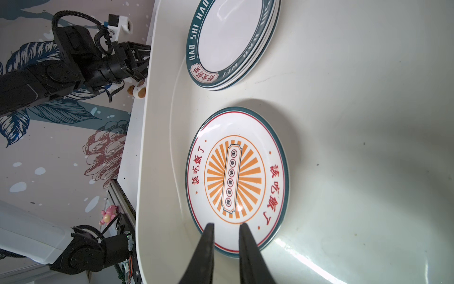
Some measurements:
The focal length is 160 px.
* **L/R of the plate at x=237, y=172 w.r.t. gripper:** Right.
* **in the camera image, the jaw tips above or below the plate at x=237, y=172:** Below.
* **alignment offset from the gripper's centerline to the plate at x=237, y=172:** 1.8 cm to the right and 4.9 cm down.
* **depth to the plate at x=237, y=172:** 21.9 cm.
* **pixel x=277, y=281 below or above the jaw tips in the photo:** Below.
